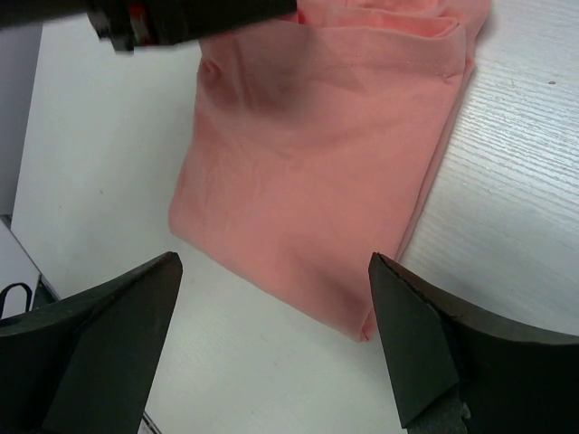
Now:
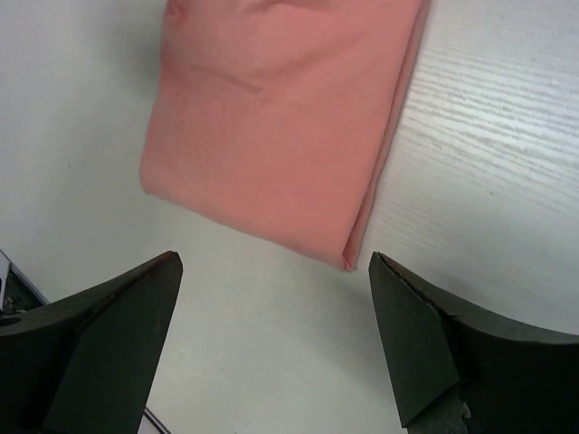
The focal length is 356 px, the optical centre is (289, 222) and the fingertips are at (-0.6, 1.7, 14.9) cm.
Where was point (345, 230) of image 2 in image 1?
[364, 307]
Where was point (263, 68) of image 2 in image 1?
[295, 138]
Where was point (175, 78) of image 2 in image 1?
[209, 135]
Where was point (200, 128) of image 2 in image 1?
[229, 185]
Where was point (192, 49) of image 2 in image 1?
[226, 111]
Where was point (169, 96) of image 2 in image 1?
[202, 151]
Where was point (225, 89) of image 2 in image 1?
[257, 152]
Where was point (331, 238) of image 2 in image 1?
[349, 312]
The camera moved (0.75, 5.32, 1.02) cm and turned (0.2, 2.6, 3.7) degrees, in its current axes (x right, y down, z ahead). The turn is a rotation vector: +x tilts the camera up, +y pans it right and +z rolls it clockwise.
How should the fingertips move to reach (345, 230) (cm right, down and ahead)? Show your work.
Match in image 1: (364, 307)
Lens distortion: small
Corrected for the turn = (364, 307) rotated by (-0.2, -2.6, -3.7) degrees = (353, 303)
Parallax in y = 303 − 230 = 73 px
Pixels from centre = 303 − 222 = 81 px
Depth = (focal length × move down − pixels from centre × move ahead) ÷ parallax = (356 × 5.32 − 81 × 1.02) ÷ 73 = (1893.92 − 82.62) ÷ 73 = 1811.3 ÷ 73 = 24.8 cm
Right of the camera = (x − centre x) × depth ÷ focal length = (345 − 289) × 24.8 ÷ 356 = 3.9 cm
Down from the camera = (y − centre y) × depth ÷ focal length = (230 − 222) × 24.8 ÷ 356 = 0.6 cm
From the fingertips = (right, down, depth) − fingertips = (3.9, 0.6, 24.8) − (-0.6, 1.7, 14.9) = (4.5, -1.1, 9.9) cm
Between the fingers? no
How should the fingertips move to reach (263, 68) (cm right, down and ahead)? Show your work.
Match in image 1: (295, 138)
Lens distortion: small
Corrected for the turn = (295, 138) rotated by (-0.2, -2.6, -3.7) degrees = (273, 140)
Parallax in y = 140 − 68 = 72 px
Pixels from centre = 140 − 222 = -82 px
Depth = (focal length × move down − pixels from centre × move ahead) ÷ parallax = (356 × 5.32 − (-82) × 1.02) ÷ 72 = (1893.92 − (-83.64)) ÷ 72 = 1977.56 ÷ 72 = 27.5 cm
Right of the camera = (x − centre x) × depth ÷ focal length = (263 − 289) × 27.5 ÷ 356 = -2.0 cm
Down from the camera = (y − centre y) × depth ÷ focal length = (68 − 222) × 27.5 ÷ 356 = -11.9 cm
From the fingertips = (right, down, depth) − fingertips = (-2.0, -11.9, 27.5) − (-0.6, 1.7, 14.9) = (-1.4, -13.6, 12.6) cm
Between the fingers? no
